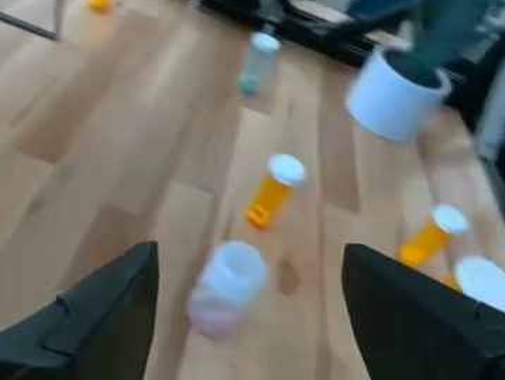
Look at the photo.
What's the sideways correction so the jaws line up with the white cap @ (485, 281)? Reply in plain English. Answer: Should be 17.8 centimetres right.
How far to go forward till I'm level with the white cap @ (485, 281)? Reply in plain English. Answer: Roughly 18.2 centimetres.
